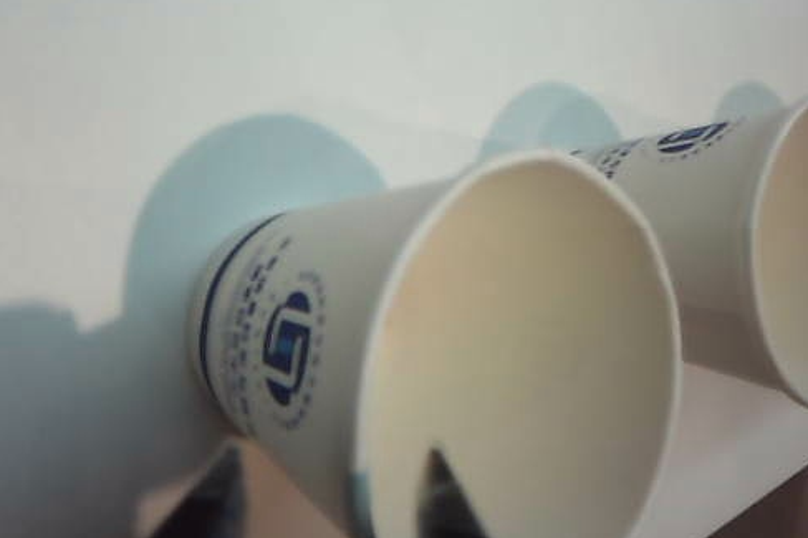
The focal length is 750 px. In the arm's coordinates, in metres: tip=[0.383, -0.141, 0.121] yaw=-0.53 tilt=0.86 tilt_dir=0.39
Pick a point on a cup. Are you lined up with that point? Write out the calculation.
Cup: at (774, 212)
Spot straight below the gripper: (323, 474)
Offset right in the image ≈ 0.160 m
Offset up in the image ≈ 0.047 m
Image right, in the arm's axes = (cos(yaw), sin(yaw)) = (cos(-0.53), sin(-0.53)) = (0.863, -0.506)
Image up, in the arm's axes = (-sin(yaw), cos(yaw)) = (0.506, 0.863)
Move = offset right · image right + offset up · image up = 0.160 · (0.863, -0.506) + 0.047 · (0.506, 0.863) = (0.162, -0.040) m
New position = tip + move = (0.383, -0.141) + (0.162, -0.040) = (0.545, -0.181) m
Distance to move = √(0.162² + (-0.040)²) = 0.167 m
Lined up (within 0.02 m)? 0.167 ≥ 0.02, so no
